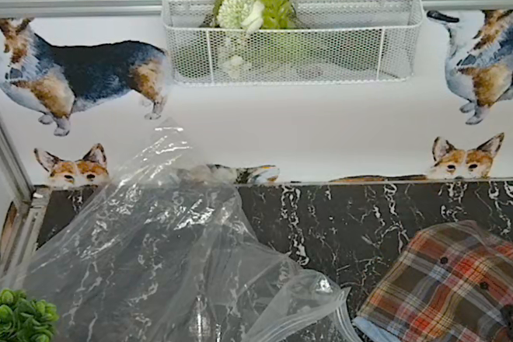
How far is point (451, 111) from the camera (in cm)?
114.6
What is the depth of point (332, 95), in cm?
111.8
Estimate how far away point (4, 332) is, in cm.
82.6
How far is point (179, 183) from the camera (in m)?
1.27
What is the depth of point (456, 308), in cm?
86.8
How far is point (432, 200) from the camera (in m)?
1.22
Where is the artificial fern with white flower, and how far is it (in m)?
(263, 1), 0.833 m
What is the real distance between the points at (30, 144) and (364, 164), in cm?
69.5
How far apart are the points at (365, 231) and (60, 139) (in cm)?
64.3
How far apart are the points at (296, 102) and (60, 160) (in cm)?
51.1
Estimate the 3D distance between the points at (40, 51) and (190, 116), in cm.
28.7
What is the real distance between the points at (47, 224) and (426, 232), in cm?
74.8
